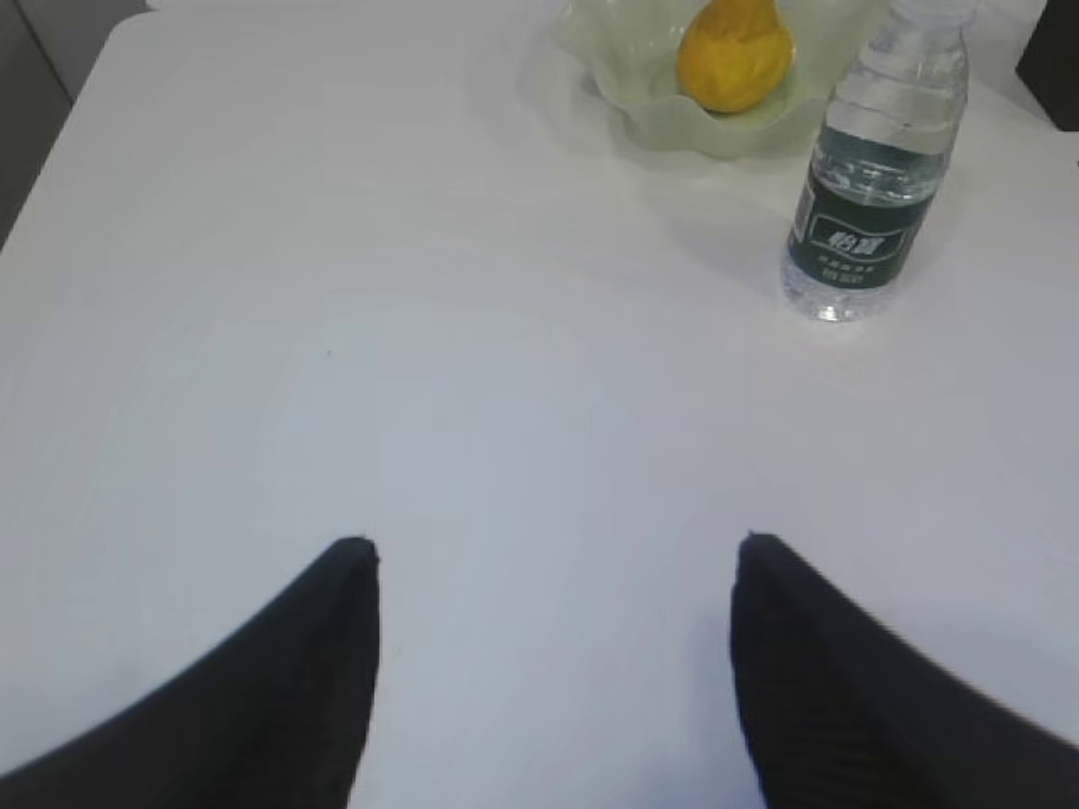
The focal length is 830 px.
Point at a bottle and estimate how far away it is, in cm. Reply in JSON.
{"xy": [882, 152], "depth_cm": 36.6}
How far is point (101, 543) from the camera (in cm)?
37.4
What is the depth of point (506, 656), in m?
0.340
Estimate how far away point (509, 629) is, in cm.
34.7
